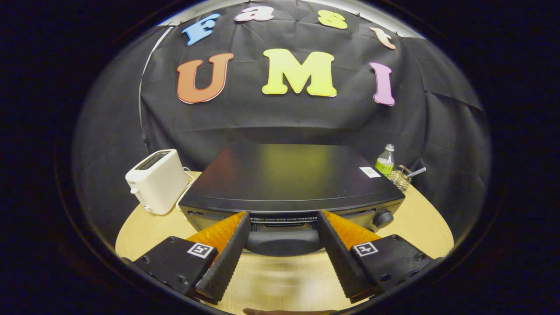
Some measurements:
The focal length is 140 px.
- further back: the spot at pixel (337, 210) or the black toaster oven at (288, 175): The black toaster oven at (288, 175)
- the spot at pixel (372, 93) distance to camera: 51.3 cm
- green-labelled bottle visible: Yes
